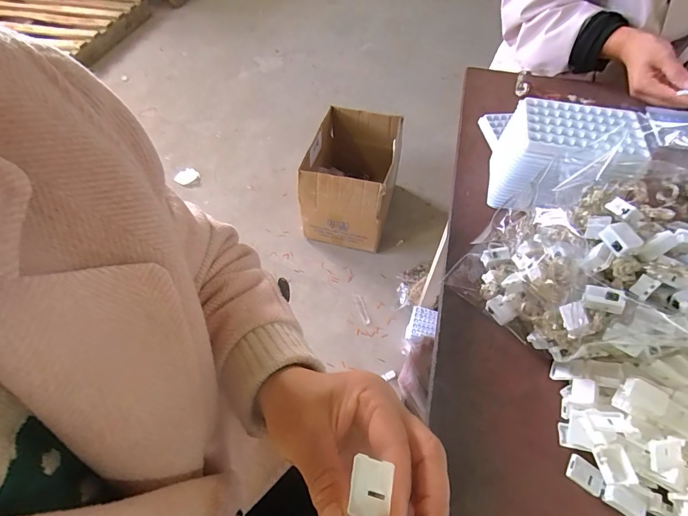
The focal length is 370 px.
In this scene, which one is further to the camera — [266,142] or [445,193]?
[266,142]

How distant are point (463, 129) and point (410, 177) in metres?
0.99

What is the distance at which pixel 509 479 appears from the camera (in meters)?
0.31

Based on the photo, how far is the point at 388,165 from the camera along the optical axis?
1365 mm

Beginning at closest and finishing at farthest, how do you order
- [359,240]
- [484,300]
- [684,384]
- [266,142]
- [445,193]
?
[684,384], [484,300], [359,240], [445,193], [266,142]

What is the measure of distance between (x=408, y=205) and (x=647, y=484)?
126.1 cm

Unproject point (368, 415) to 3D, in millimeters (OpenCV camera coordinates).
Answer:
(14, 90, 214)

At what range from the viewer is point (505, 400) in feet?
1.10

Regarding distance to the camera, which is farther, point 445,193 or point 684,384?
point 445,193

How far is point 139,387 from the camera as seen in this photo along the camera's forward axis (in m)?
0.21

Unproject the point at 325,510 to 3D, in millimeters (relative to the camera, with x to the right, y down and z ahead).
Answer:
(-9, 121, 178)

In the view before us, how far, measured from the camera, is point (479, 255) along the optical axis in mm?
416

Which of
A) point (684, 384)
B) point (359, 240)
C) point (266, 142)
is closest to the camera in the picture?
point (684, 384)

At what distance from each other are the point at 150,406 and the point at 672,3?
0.94 m

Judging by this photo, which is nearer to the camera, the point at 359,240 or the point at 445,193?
the point at 359,240

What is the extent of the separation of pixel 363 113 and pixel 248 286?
1.10 metres

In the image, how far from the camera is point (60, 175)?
201 millimetres

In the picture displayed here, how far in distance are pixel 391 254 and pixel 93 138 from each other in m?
1.16

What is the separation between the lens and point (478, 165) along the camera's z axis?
520 millimetres

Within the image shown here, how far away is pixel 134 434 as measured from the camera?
0.683 ft

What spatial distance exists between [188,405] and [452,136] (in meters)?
1.71

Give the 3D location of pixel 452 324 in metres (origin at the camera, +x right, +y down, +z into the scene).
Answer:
(0.112, 0.069, 0.385)

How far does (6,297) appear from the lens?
0.513 ft
